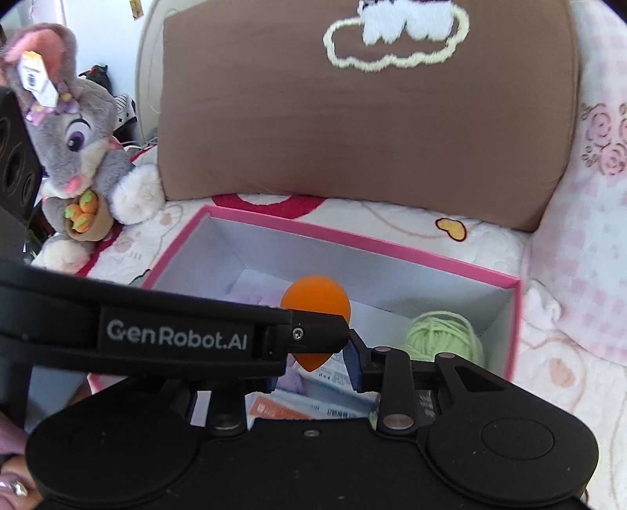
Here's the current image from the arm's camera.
* **grey bunny plush (x, y):** (x=75, y=157)
* **range to the box at (x=412, y=259):** 19.8 cm
* **the brown cushion at (x=353, y=118) z distance from camera:** 27.0 cm
